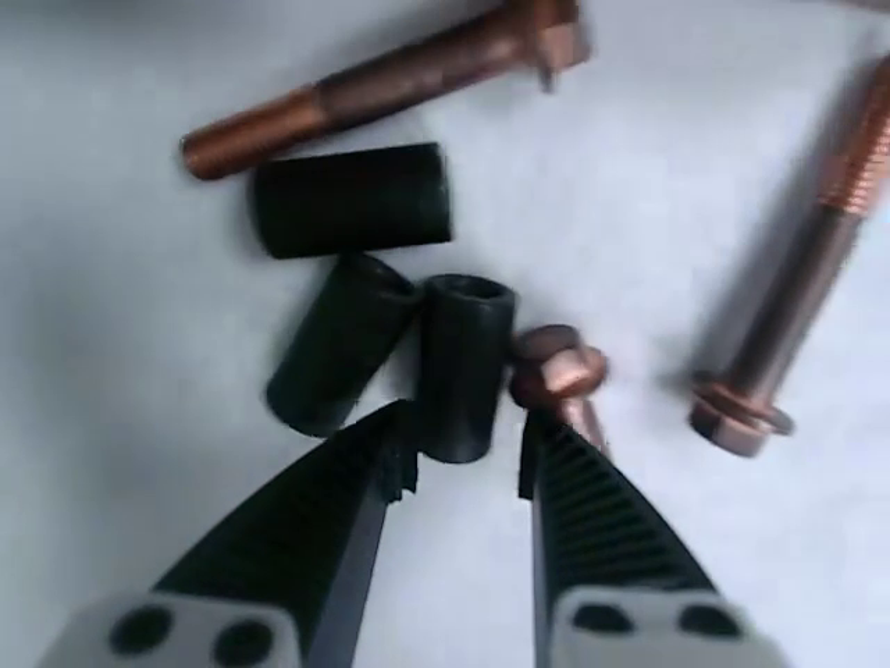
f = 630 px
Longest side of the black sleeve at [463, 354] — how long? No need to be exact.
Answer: Around 0.04m
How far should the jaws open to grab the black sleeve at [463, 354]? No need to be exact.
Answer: Around 0.02m
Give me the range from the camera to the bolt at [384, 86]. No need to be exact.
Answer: Around 0.12m
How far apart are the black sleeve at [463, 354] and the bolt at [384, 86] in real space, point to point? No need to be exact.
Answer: Around 0.05m
